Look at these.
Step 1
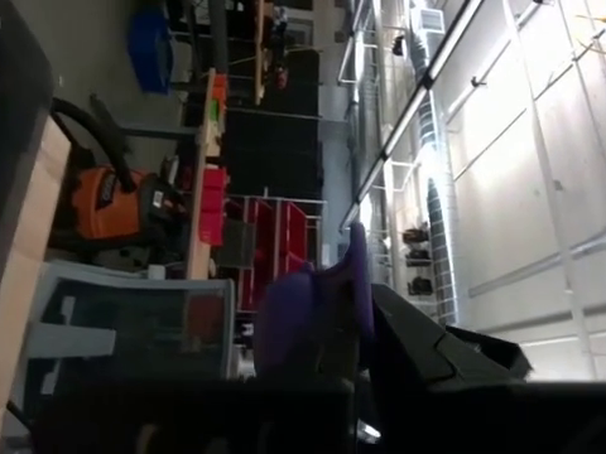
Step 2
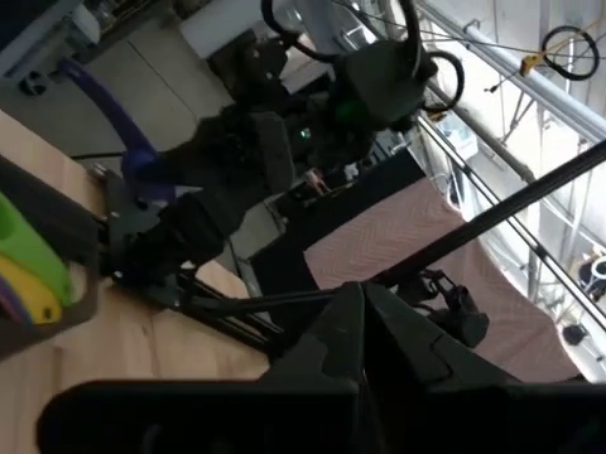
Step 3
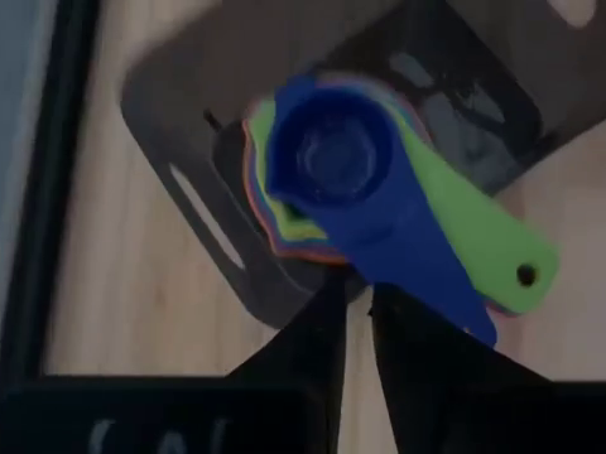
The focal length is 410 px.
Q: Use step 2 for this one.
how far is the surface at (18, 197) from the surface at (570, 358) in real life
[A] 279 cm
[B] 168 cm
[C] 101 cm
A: A
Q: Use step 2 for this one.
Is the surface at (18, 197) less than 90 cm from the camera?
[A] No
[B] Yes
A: B
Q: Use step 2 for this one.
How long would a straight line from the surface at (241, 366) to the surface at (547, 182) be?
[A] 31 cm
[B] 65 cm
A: B
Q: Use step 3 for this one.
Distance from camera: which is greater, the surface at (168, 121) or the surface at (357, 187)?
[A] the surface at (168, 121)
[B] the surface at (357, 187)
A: A
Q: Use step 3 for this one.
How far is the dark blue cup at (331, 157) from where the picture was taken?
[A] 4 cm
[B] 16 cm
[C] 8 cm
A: B
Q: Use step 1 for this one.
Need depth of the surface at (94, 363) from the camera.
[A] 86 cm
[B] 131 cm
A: B
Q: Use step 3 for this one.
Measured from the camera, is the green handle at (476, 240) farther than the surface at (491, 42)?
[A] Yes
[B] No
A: B
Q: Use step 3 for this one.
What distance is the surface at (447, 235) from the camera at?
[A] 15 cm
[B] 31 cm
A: A
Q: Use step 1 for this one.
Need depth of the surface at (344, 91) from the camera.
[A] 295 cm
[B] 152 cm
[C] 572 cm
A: C
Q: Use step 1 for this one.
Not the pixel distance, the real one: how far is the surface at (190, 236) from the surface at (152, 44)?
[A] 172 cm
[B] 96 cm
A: A
